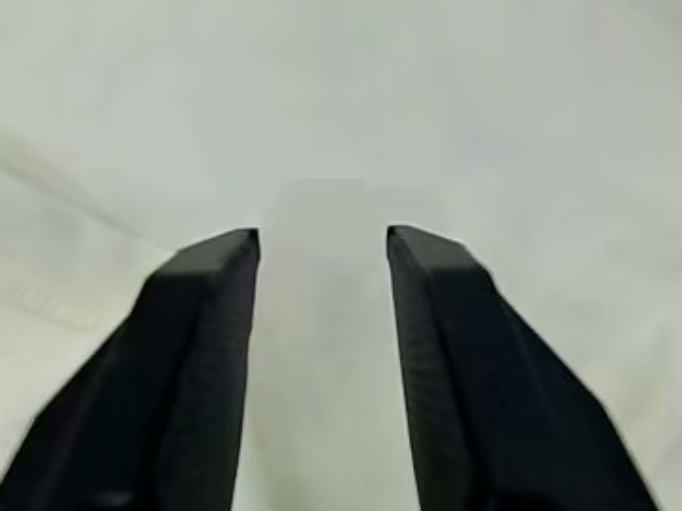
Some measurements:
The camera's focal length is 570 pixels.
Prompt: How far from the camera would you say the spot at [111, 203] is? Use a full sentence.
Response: The spot at [111, 203] has a depth from the camera of 15 cm.

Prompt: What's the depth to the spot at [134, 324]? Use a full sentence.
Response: The range from the camera to the spot at [134, 324] is 7 cm.

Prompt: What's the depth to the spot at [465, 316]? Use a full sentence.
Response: In camera coordinates, the spot at [465, 316] has a depth of 7 cm.

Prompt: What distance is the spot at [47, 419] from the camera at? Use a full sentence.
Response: In this image, the depth of the spot at [47, 419] is roughly 6 cm.

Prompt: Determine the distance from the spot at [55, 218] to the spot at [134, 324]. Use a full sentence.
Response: The actual distance between the spot at [55, 218] and the spot at [134, 324] is close to 9 cm.

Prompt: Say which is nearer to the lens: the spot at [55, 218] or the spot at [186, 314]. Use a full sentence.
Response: For the spot at [55, 218] versus the spot at [186, 314], closer to the camera is the spot at [186, 314].

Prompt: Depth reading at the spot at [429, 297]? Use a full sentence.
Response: The z-distance from the camera to the spot at [429, 297] is 7 cm.

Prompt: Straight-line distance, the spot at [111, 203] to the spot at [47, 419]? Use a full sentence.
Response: As the crow flies, the spot at [111, 203] to the spot at [47, 419] is 9 cm.

